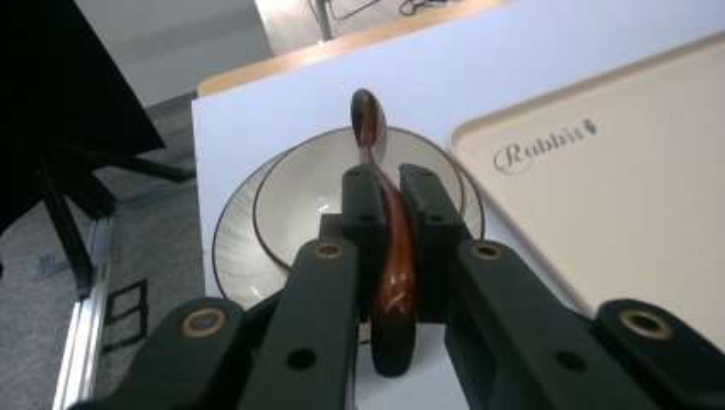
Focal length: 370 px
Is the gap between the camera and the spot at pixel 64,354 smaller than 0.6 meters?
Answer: no
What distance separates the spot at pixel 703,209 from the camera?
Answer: 0.250 meters
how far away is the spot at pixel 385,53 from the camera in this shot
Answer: 0.461 meters
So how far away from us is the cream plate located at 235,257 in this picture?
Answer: 0.247 meters
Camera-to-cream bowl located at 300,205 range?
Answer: 0.249 meters
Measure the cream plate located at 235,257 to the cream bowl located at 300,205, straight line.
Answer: 0.055 meters
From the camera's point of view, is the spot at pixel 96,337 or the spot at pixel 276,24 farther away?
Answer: the spot at pixel 276,24
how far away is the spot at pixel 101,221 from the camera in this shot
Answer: 1.291 meters
